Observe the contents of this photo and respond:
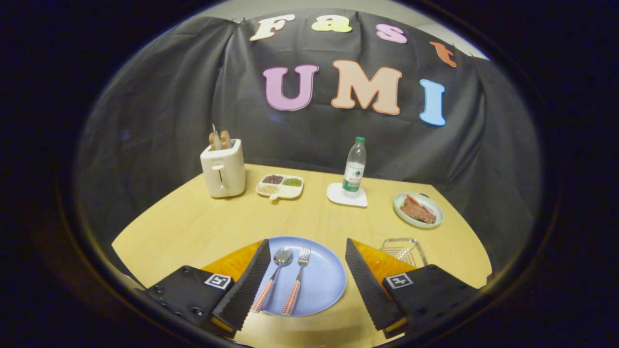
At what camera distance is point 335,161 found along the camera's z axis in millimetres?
786

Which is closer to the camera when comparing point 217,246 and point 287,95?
point 217,246

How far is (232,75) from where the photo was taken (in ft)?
1.999

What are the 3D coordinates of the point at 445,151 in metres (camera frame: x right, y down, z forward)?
(0.737, -0.187, 0.636)

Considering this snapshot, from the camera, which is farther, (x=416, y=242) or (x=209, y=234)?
(x=209, y=234)

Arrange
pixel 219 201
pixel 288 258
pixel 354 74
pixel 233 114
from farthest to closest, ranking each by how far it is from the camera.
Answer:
pixel 233 114 → pixel 354 74 → pixel 219 201 → pixel 288 258

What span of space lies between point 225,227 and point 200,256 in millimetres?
126

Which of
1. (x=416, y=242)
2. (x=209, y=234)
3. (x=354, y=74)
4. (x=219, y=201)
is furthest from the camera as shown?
(x=354, y=74)

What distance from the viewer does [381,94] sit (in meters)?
0.581

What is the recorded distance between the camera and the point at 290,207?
1.590ft

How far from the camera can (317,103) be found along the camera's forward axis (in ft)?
2.148

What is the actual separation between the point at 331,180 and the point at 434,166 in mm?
605

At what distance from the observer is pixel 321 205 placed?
1.665 feet

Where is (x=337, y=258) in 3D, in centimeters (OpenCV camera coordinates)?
(5.1, 18.7, 29.1)

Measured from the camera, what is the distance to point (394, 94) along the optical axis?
1.856 feet

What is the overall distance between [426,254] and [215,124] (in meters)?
1.192

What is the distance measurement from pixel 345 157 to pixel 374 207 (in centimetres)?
35.4

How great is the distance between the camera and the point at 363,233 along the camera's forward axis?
393 mm

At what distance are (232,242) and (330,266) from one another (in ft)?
0.784

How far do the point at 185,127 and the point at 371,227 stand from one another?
1078mm

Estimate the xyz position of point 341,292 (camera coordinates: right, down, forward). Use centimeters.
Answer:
(5.1, 22.8, 21.0)

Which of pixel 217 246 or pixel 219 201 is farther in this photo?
pixel 219 201

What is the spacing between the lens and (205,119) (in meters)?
0.736
